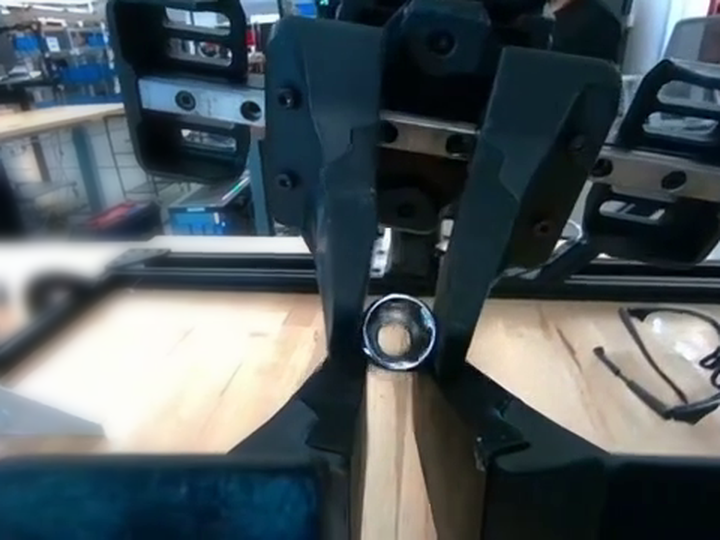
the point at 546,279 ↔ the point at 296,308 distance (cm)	27
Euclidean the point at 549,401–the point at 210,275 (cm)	39
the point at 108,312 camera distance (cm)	53
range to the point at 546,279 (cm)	51
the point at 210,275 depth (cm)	57
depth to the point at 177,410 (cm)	38
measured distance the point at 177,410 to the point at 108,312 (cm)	22
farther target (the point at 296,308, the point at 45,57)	point at 45,57
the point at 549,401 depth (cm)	37
